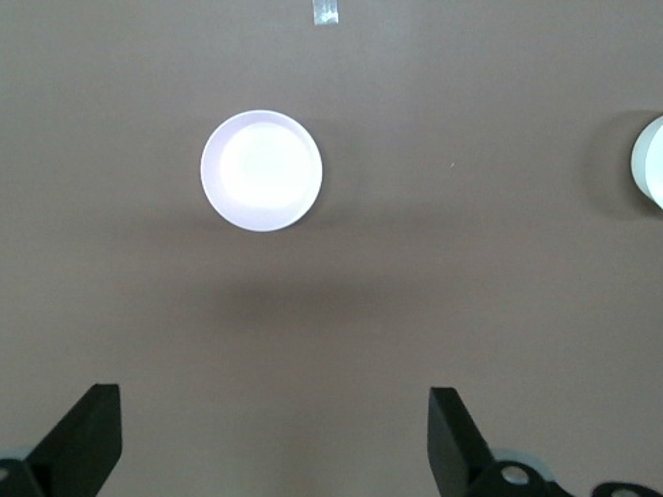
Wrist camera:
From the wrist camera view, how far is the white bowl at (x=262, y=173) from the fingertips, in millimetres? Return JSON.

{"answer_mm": 405}

